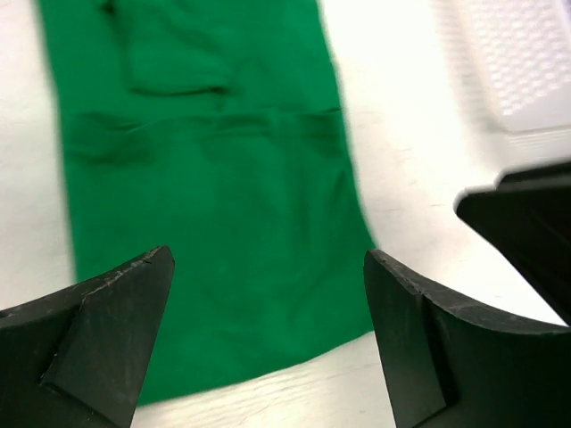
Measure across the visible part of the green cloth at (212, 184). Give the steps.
Real span ≈ 21.6 cm
Endpoints: (69, 205), (351, 165)
Span in the image = √((351 − 69)² + (205 − 165)²) = 285 px
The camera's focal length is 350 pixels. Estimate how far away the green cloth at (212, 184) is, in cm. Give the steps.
Depth = focal length × real span ÷ span in the image = 350 × 21.6 ÷ 285 = 26.5 cm
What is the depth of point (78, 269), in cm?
22.0
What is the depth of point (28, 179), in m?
0.223
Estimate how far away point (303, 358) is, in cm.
25.6
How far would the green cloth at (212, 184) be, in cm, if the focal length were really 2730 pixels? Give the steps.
Depth = focal length × real span ÷ span in the image = 2730 × 21.6 ÷ 285 = 206.9 cm
